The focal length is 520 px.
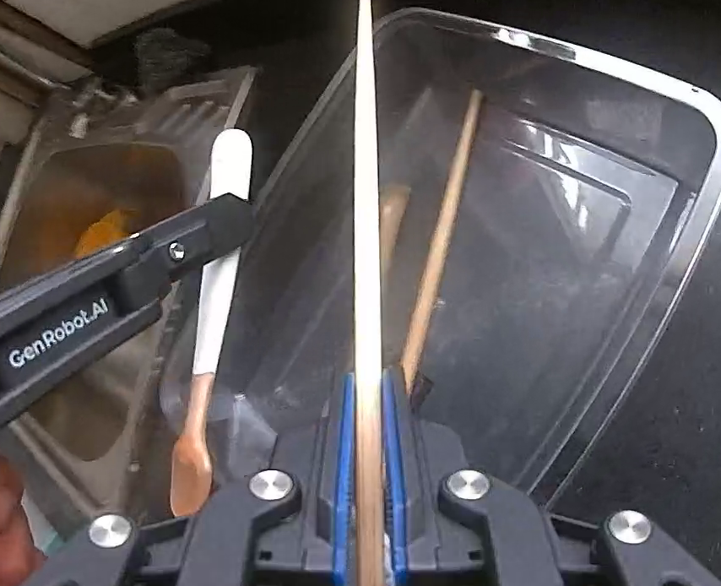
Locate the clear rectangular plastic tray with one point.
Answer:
(717,179)

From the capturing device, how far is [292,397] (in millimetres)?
310

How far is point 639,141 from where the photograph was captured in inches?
8.73

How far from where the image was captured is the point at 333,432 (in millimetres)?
100

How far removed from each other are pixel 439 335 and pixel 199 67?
1.139ft

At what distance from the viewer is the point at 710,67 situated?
0.220m

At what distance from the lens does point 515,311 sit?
25.1 centimetres

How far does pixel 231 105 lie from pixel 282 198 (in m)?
0.147

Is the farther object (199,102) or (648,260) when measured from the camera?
(199,102)

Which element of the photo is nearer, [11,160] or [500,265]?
[500,265]

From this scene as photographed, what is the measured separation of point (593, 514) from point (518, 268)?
0.128m

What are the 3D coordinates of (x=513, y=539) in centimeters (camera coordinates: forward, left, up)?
(6.9, -2.3, -3.7)

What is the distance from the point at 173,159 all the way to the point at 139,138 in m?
0.063

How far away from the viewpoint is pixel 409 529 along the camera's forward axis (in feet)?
0.253

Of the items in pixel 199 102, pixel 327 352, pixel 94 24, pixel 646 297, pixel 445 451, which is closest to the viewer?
pixel 445 451

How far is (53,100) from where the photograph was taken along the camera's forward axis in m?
0.534

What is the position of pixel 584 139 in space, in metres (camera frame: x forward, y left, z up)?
(0.250, -0.119, 0.080)

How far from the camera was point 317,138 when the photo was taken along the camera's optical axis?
0.290 meters

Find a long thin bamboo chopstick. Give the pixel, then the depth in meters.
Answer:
(366,246), 0.140 meters
